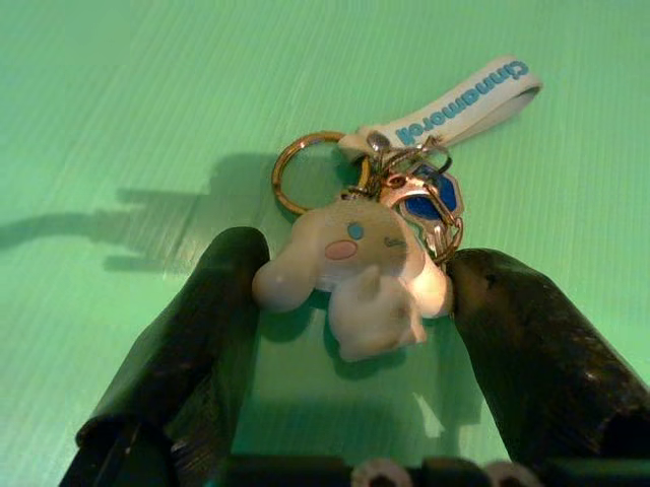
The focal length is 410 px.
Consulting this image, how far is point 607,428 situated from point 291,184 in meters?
0.09

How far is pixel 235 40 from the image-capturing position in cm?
13.7

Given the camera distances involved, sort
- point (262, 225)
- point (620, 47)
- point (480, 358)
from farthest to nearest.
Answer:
1. point (620, 47)
2. point (262, 225)
3. point (480, 358)

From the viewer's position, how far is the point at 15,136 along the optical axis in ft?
0.38

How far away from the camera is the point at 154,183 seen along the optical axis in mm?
116

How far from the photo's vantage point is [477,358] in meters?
0.09

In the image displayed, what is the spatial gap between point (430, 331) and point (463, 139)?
0.06 m

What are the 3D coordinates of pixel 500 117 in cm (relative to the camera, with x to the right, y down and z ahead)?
(5.5, -3.8, 12.9)

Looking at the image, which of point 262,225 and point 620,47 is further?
point 620,47

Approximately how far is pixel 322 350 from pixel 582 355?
58mm

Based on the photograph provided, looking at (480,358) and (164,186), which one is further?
(164,186)

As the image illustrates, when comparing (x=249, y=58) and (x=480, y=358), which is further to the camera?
(x=249, y=58)

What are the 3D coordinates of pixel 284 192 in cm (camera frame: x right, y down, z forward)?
(-1.2, -1.3, 11.9)

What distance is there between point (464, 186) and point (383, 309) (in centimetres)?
5.8

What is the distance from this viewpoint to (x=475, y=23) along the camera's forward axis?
0.15 metres

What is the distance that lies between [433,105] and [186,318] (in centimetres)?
9.6

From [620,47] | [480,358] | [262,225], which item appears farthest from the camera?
[620,47]

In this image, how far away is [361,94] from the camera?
0.441 ft

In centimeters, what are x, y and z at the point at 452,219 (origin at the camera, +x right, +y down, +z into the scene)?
(3.4, -0.5, 10.9)

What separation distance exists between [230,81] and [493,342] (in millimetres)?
108

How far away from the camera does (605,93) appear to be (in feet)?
0.47

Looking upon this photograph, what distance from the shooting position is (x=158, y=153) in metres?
0.12

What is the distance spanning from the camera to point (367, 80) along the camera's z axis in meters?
0.14
